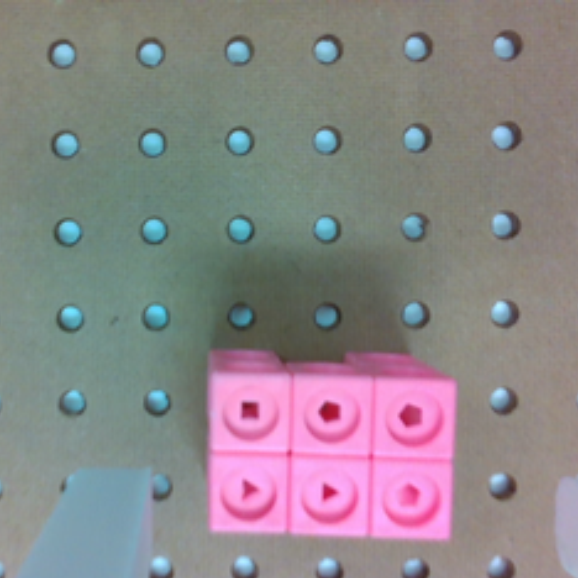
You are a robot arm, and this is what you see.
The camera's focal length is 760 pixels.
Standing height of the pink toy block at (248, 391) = 1.6 inches
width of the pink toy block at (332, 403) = 0.7 inches
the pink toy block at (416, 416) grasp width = 0.7 inches
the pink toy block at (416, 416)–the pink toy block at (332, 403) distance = 0.8 inches
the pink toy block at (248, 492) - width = 0.7 inches
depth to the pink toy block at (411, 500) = 7.4 inches
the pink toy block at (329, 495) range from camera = 7.3 inches
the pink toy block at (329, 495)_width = 0.7 inches
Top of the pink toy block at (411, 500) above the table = 1.6 inches
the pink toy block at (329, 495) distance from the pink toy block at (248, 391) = 1.3 inches
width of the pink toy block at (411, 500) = 0.7 inches
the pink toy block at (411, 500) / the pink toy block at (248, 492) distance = 1.6 inches
